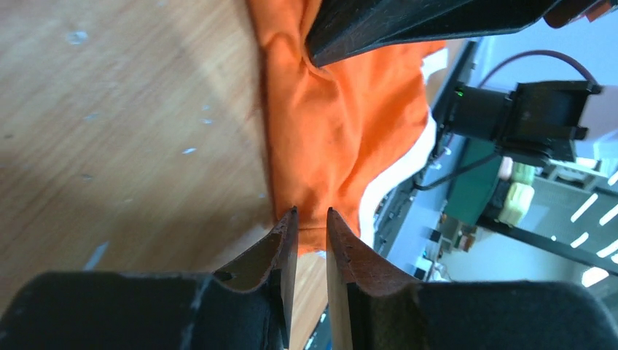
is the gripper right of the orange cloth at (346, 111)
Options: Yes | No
No

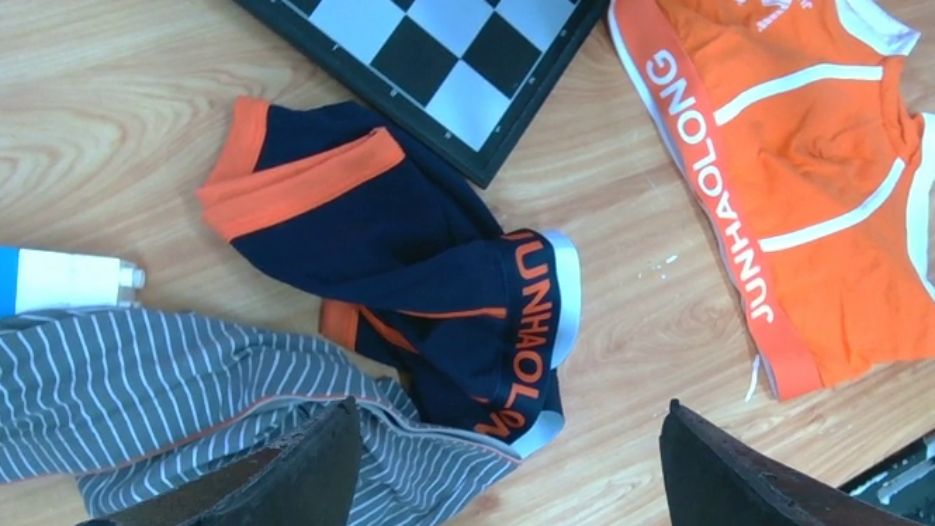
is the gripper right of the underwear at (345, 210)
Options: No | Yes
Yes

